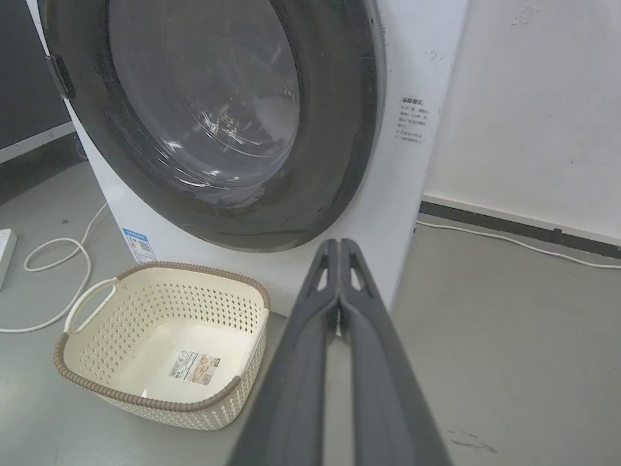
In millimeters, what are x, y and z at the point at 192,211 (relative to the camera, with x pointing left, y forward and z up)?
(192, 528, 35)

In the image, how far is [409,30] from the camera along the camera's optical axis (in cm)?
28.9

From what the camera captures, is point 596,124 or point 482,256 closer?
point 596,124

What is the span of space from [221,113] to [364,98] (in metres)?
0.28

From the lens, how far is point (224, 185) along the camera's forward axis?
514 mm

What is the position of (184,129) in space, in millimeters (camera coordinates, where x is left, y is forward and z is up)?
(210, 534, 171)

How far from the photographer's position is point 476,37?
684 millimetres

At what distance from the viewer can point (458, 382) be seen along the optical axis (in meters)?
0.59

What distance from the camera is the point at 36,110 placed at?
1.05 m

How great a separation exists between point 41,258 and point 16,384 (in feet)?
1.25

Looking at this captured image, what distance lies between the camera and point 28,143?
1.06 metres

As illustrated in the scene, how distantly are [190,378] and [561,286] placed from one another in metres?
0.90

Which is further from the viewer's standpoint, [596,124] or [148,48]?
[596,124]

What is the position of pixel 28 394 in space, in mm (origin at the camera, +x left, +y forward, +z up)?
(520, 587, -298)

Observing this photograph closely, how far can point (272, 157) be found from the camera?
0.48 meters

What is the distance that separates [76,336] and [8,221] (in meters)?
0.77

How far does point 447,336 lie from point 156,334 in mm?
617

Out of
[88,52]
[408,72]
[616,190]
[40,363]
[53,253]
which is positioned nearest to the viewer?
[408,72]

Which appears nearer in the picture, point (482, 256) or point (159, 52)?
point (159, 52)

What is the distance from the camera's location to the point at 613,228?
788 millimetres

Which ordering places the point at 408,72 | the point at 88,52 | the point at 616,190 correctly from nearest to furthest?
the point at 408,72
the point at 88,52
the point at 616,190

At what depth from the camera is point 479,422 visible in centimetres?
53.5

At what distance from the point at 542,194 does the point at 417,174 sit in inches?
26.60
